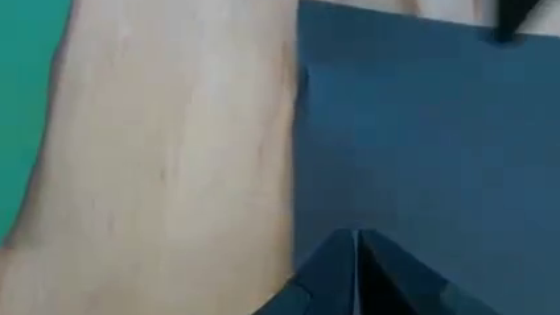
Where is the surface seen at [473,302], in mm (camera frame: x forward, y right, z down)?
(65, 31, 23)

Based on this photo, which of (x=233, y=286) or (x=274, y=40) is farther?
(x=274, y=40)

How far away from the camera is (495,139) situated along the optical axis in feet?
0.541

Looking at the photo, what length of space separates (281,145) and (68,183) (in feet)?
0.236

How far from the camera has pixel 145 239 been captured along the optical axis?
0.143 m

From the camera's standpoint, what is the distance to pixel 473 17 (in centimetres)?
17.8

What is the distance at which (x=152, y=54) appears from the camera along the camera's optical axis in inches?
6.27

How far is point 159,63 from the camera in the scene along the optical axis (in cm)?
15.9

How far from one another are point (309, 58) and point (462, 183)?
0.250 ft

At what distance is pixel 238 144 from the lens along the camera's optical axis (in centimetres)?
15.4

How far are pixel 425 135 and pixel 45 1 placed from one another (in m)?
0.146

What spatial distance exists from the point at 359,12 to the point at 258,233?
97mm

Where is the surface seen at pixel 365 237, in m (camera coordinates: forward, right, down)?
(0.096, 0.020, 0.019)

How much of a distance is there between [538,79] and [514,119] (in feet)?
0.075

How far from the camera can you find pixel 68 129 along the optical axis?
14.9 cm

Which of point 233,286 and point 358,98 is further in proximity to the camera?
point 358,98

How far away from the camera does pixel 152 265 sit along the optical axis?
14.1cm

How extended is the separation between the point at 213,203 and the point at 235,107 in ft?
0.118

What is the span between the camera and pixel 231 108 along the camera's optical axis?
6.19 inches

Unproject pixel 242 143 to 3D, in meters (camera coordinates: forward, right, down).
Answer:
(0.155, -0.013, -0.005)

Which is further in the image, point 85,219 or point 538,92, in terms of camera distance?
point 538,92
